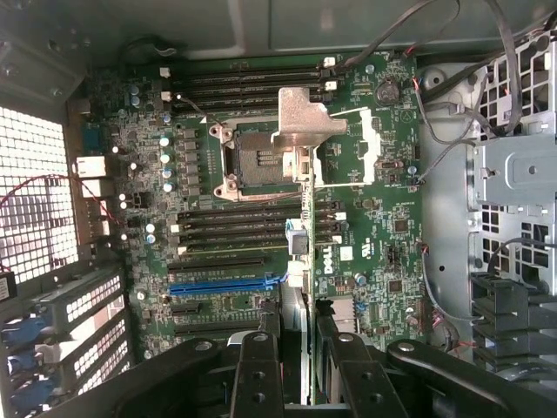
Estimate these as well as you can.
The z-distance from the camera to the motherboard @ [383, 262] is 0.328 meters.
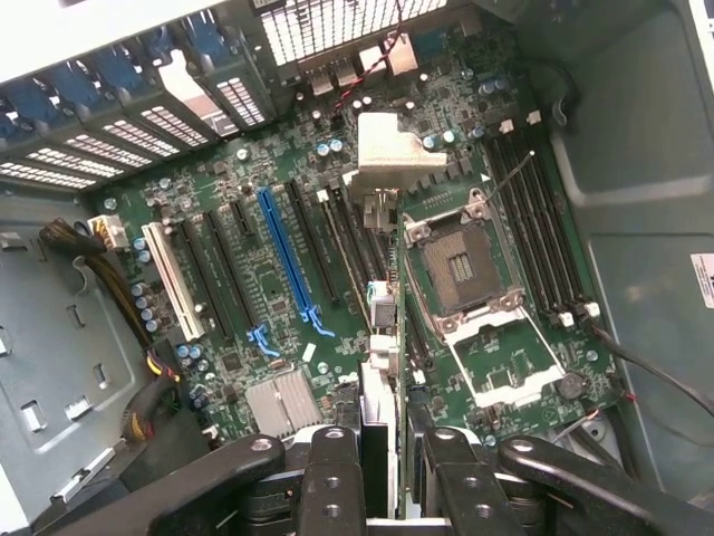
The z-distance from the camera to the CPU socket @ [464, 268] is 0.322 meters.
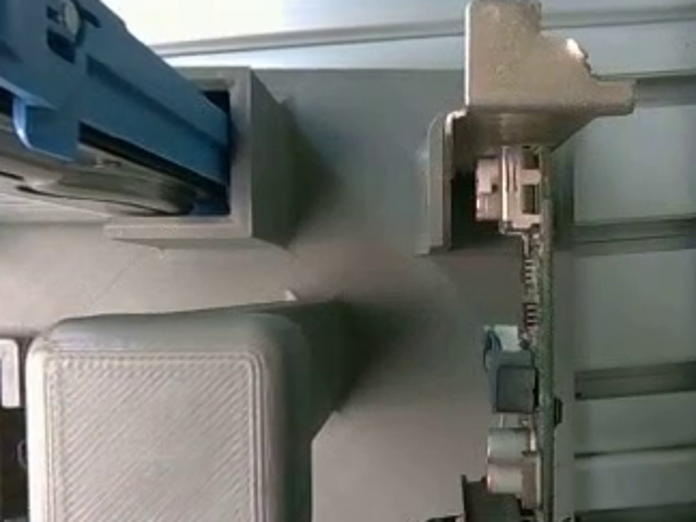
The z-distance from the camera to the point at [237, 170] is 0.194 meters.
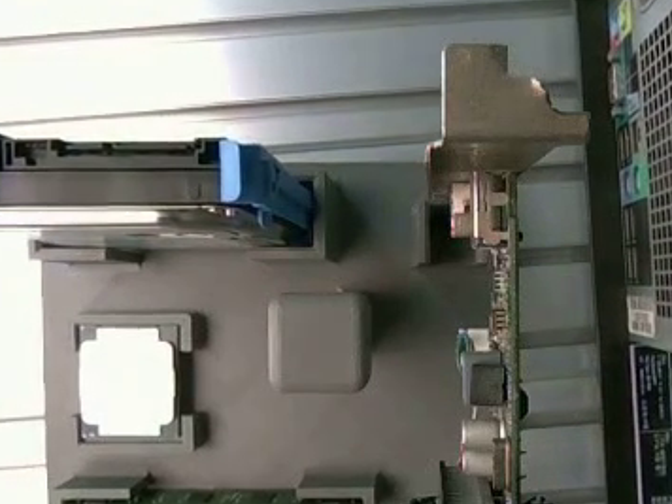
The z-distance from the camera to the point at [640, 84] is 0.295 meters.
